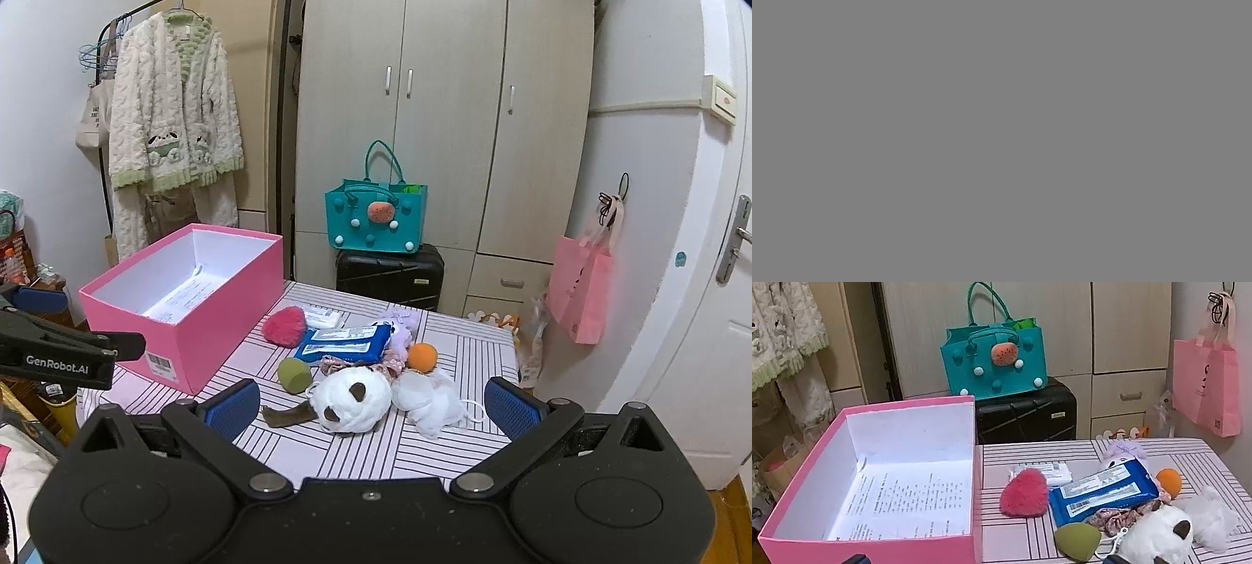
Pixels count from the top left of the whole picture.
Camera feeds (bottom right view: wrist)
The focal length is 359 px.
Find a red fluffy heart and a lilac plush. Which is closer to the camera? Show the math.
Red fluffy heart: at (1024, 493), depth: about 42.2 cm
Lilac plush: at (1124, 452), depth: about 46.6 cm
Comparison: 42.2 < 46.6
Closer to the camera: red fluffy heart
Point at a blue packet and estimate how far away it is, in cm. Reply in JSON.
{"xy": [1103, 494], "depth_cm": 40.5}
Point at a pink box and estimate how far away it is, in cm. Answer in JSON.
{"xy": [893, 562], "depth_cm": 27.8}
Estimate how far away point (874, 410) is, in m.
0.50
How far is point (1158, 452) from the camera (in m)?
0.53
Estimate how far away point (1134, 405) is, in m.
1.32
